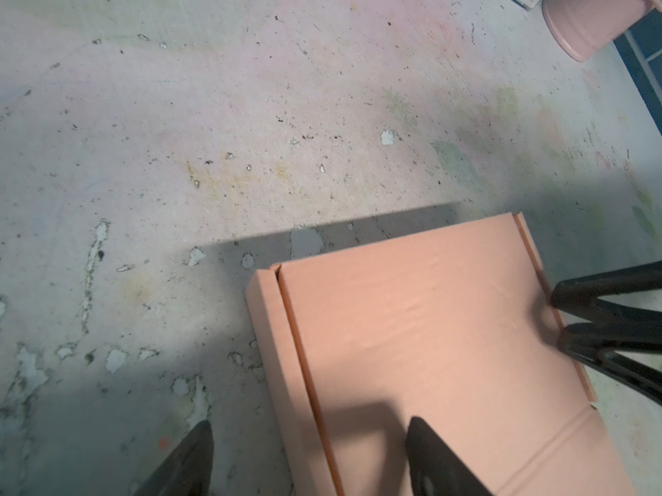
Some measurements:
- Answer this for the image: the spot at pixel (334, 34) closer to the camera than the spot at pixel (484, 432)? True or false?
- false
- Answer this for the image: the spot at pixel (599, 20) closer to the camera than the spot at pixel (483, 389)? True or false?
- false
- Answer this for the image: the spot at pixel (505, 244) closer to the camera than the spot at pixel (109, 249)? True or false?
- false
